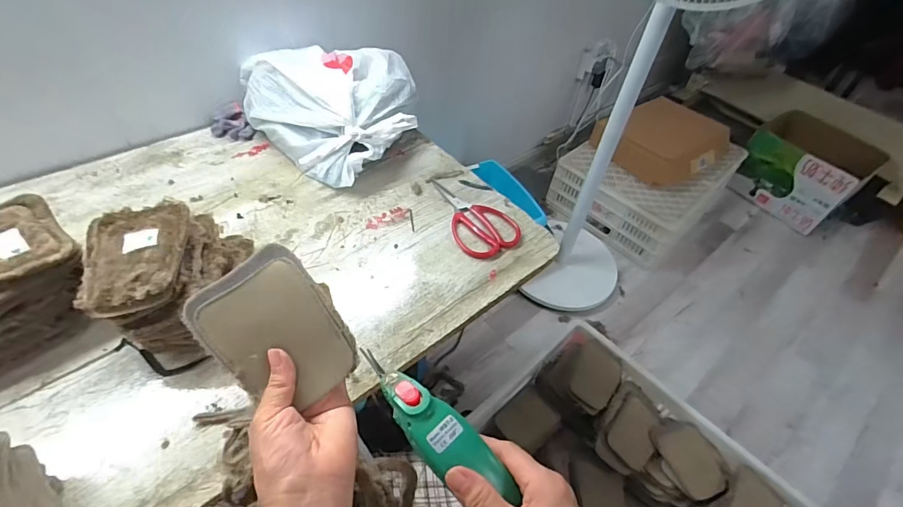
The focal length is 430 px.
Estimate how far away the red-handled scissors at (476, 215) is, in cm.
67.4
